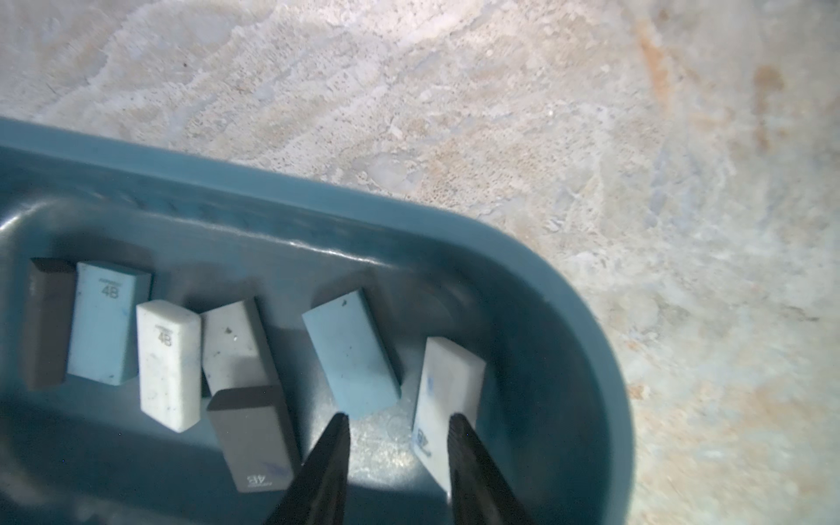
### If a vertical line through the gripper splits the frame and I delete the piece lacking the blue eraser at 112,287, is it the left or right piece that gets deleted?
right

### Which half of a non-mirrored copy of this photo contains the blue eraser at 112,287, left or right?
left

